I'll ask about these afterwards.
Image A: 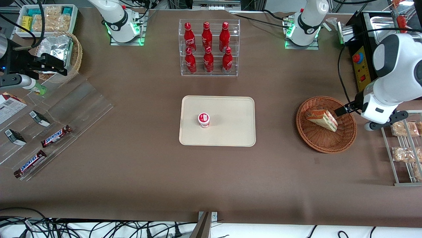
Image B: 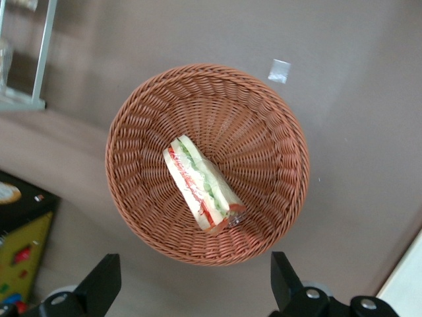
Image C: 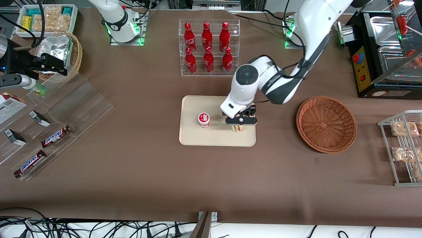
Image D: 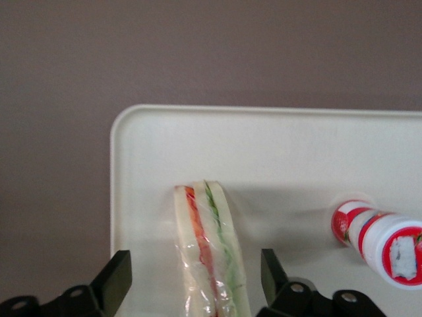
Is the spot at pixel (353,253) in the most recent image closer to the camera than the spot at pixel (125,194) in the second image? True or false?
True.
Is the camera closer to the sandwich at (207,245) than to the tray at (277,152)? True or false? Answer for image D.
True.
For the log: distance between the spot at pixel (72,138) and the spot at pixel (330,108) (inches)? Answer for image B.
16.7
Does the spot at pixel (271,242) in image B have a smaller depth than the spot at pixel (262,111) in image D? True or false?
False.
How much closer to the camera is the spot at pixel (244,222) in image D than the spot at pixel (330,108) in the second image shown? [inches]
4.2
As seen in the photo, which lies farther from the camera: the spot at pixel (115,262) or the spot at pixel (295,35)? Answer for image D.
spot at pixel (295,35)
